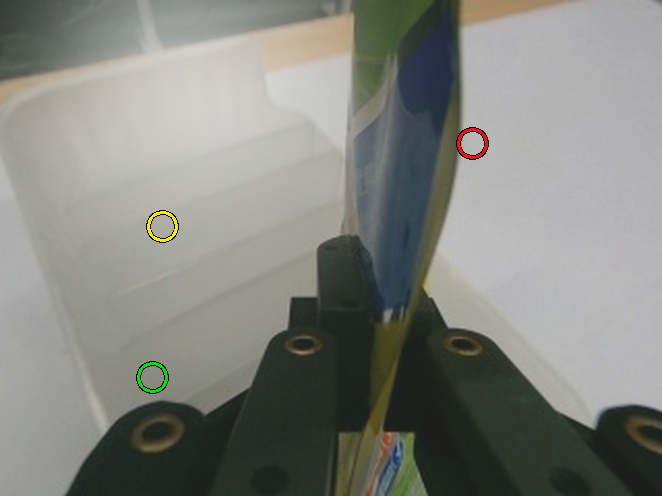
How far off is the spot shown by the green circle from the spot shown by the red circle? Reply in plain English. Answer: The segment joining the spot shown by the red circle and the spot shown by the green circle has a length of 26.9 centimeters.
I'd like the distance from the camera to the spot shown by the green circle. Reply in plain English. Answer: The spot shown by the green circle is at a depth of 20.2 centimeters.
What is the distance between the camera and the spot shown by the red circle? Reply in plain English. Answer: The distance between the lens and the spot shown by the red circle is 33.8 centimeters.
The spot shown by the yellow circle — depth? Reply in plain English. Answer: From where the picture was taken, the spot shown by the yellow circle is about 22.7 centimeters away.
